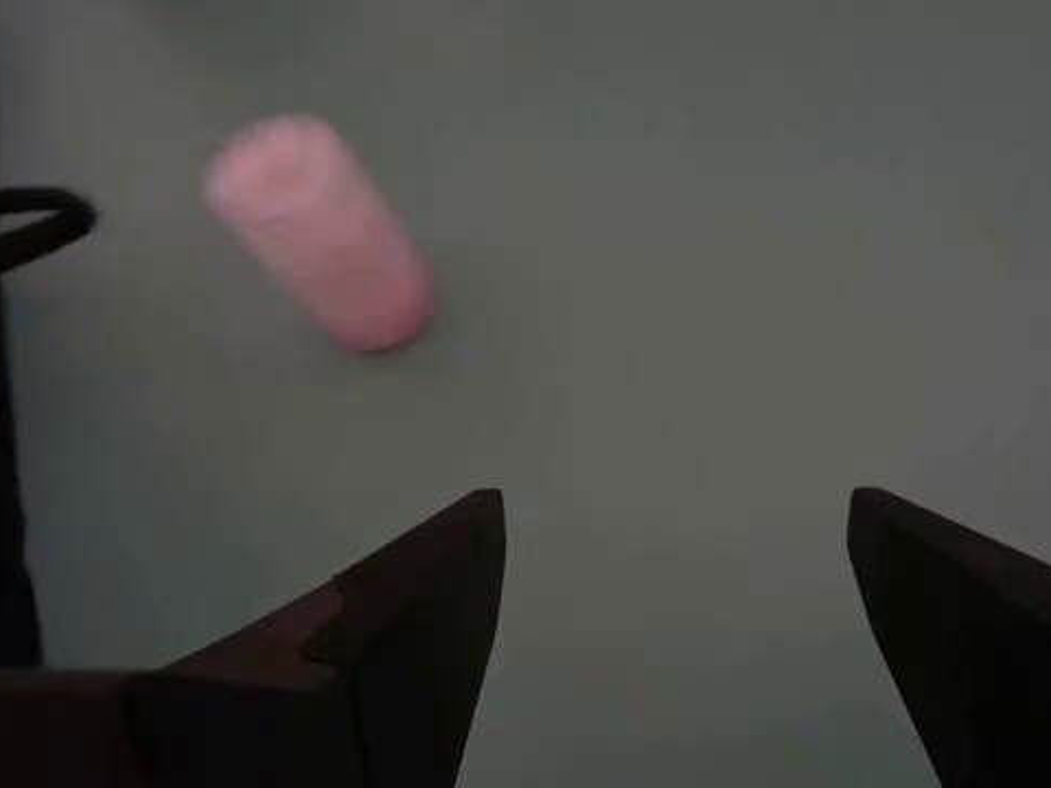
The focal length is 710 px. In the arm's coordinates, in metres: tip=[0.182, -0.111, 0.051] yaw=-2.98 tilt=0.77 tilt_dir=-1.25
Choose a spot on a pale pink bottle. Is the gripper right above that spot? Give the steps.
Pale pink bottle: at (320, 228)
Where the gripper would land: (700, 589)
Error right in the picture ≈ -0.082 m
Error up in the picture ≈ 0.076 m
Picture right, in the arm's axes = (cos(yaw), sin(yaw)) = (cos(-2.98), sin(-2.98)) = (-0.987, -0.161)
Picture up, in the arm's axes = (-sin(yaw), cos(yaw)) = (0.161, -0.987)
Move = error right * picture right + error up * picture up = -0.082 * (-0.987, -0.161) + 0.076 * (0.161, -0.987) = (0.093, -0.062) m
New position = tip + move = (0.182, -0.111) + (0.093, -0.062) = (0.275, -0.173) m
Distance to move = sqrt(0.093^2 + (-0.062)^2) = 0.112 m
Lined up (within 0.02 m)? 0.112 >= 0.02, so no
